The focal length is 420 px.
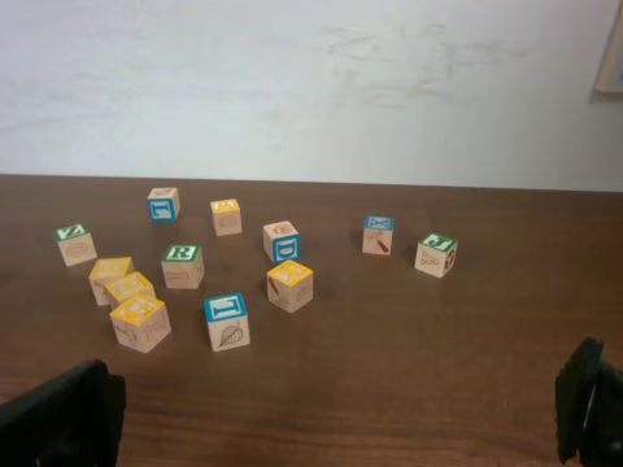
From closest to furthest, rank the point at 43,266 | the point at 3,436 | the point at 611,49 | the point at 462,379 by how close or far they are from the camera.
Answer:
1. the point at 3,436
2. the point at 462,379
3. the point at 43,266
4. the point at 611,49

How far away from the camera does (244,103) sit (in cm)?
57.6

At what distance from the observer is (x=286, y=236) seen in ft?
1.409

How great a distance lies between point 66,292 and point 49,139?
0.333 meters

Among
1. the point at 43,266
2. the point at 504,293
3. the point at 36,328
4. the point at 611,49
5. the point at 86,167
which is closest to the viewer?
the point at 36,328

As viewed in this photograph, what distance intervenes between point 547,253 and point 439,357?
21.8 cm

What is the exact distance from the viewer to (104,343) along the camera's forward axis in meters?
0.341

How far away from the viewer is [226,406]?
0.288 m

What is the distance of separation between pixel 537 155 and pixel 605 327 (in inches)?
11.98

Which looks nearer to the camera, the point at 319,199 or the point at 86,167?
the point at 319,199

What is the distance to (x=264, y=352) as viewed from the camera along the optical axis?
33.2 centimetres

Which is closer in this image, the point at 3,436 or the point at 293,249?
the point at 3,436

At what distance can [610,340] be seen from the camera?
0.341 meters

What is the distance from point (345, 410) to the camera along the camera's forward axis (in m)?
0.285

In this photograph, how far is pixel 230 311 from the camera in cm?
32.7

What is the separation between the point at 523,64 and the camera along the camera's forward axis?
0.523 m

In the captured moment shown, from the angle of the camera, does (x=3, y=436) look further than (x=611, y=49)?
No

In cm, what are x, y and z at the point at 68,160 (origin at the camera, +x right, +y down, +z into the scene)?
(-36.6, -11.1, 63.6)

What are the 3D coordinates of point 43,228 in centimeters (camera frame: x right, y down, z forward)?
(-32.1, -0.6, 50.6)

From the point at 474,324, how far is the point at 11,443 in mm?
352

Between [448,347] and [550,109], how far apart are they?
1.290 feet

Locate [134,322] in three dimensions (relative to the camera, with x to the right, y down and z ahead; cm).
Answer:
(-13.3, 6.7, 31.8)

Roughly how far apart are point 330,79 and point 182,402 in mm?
427
